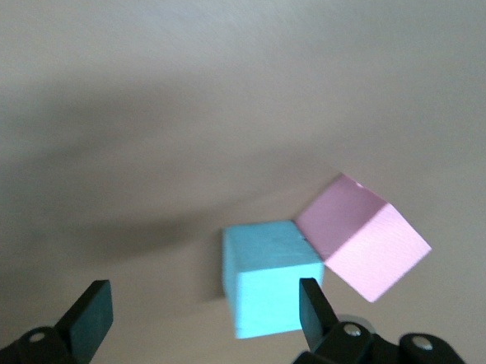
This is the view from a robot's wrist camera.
The gripper is over the light blue block seen at (x=268, y=256) and must go to the pink cube seen at (x=362, y=238). Which way across the image should it move, left or right?
Right.
Which direction, right or left, should a viewer glance to move from the pink cube seen at (x=362, y=238) over to the light blue block seen at (x=268, y=256) in this picture?
Left.
